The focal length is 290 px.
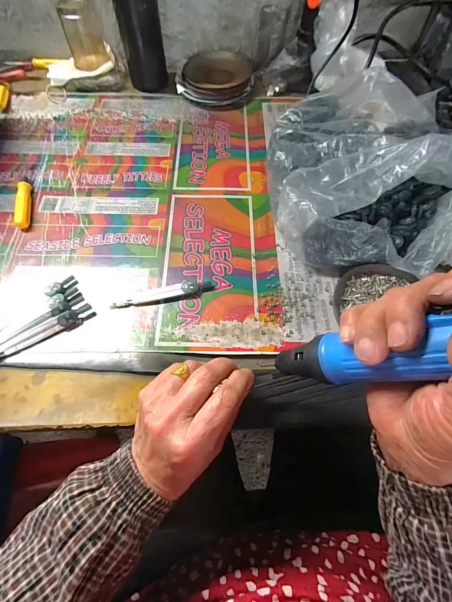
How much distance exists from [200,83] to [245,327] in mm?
444

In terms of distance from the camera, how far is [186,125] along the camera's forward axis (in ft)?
1.55

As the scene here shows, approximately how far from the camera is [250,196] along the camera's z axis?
40.3 cm

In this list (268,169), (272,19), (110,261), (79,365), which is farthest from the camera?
(272,19)

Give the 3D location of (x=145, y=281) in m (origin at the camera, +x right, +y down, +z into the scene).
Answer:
(-0.092, -0.023, 0.334)

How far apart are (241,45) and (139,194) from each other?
1.221ft

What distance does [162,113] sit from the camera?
484 millimetres

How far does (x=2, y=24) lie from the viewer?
19.20 inches

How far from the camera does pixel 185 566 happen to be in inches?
11.54

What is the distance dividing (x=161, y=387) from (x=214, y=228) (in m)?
0.22

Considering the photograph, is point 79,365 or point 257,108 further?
point 257,108

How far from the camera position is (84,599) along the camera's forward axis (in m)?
0.20

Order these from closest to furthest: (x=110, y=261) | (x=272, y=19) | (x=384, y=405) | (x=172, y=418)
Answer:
(x=384, y=405), (x=172, y=418), (x=110, y=261), (x=272, y=19)

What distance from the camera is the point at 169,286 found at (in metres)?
0.33

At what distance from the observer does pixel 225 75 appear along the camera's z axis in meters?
0.50

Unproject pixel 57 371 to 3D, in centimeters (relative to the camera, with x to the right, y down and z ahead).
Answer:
(-16.5, 6.9, 28.6)

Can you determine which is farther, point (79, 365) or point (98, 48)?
point (98, 48)

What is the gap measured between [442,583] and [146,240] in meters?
0.39

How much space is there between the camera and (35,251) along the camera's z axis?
35.2 centimetres

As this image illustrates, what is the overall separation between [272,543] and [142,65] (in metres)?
0.69

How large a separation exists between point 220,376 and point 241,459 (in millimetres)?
730

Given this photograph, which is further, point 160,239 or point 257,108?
point 257,108

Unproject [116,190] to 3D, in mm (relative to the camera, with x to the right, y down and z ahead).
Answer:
(-151, -152, 402)
